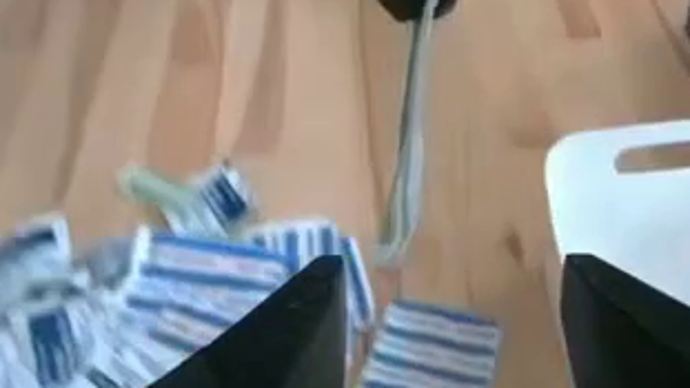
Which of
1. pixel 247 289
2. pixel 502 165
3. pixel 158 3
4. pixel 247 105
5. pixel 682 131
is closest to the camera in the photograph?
pixel 682 131

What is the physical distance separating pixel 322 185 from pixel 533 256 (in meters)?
0.131

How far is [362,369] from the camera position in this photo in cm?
35.3

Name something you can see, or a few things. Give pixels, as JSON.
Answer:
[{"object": "narrow pale strip", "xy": [407, 129]}]

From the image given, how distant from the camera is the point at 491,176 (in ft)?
1.391

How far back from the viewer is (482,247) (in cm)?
39.4

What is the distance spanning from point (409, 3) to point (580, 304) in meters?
0.059

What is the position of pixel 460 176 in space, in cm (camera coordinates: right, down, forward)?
(7.0, -1.1, 42.7)

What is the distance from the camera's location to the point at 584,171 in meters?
0.335

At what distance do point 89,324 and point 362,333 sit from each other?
0.134 m

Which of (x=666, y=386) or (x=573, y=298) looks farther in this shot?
(x=573, y=298)

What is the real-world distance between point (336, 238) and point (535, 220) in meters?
0.112

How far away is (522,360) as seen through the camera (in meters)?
0.348

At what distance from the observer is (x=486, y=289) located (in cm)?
37.6

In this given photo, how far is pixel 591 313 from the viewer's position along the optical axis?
0.313 ft

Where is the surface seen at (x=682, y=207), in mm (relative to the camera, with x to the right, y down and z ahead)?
(175, 7, 360)

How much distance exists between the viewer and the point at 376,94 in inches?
18.90

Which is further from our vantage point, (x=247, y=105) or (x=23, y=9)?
(x=23, y=9)
